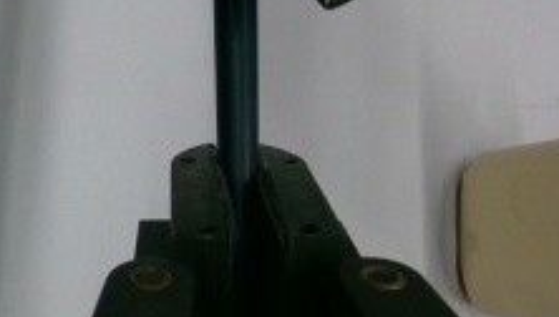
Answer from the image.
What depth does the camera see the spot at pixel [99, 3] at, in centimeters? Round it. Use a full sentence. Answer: In camera coordinates, the spot at pixel [99, 3] has a depth of 18 cm.
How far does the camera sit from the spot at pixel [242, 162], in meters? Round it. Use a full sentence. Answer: The spot at pixel [242, 162] sits 0.08 m from the camera.
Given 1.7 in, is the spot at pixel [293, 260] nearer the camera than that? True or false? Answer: False.
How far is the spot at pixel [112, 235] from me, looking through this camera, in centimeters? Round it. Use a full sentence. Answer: The depth of the spot at pixel [112, 235] is 18 cm.
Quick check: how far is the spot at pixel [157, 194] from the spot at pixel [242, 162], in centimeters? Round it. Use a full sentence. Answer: distance from the spot at pixel [157, 194] to the spot at pixel [242, 162] is roughly 11 cm
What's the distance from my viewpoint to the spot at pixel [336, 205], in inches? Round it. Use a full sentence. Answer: In this image, the depth of the spot at pixel [336, 205] is roughly 9 in.
